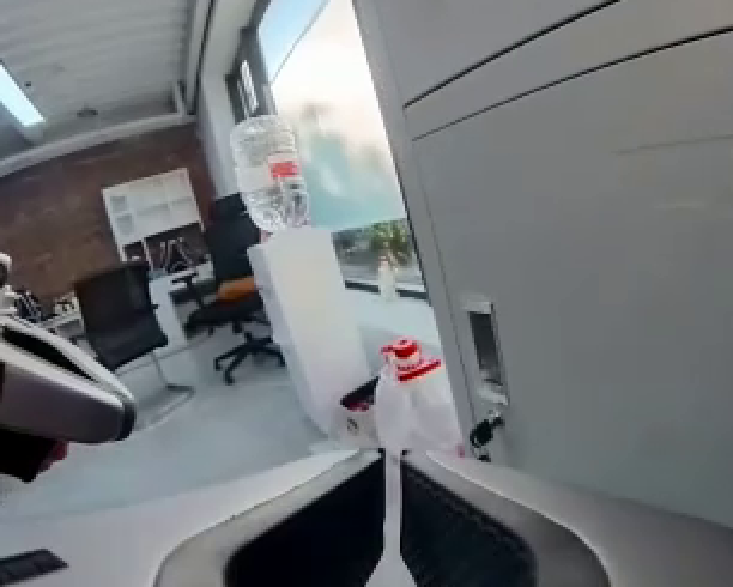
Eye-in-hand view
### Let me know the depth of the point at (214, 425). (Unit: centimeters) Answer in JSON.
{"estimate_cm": 190.1}

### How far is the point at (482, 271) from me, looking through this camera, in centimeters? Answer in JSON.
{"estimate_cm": 28.4}

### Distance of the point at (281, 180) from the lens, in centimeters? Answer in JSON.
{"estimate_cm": 132.0}

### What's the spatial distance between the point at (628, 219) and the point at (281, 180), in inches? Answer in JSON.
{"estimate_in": 51.3}

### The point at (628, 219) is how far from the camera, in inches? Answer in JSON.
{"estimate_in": 6.5}

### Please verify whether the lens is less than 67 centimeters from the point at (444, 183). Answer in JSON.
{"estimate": true}

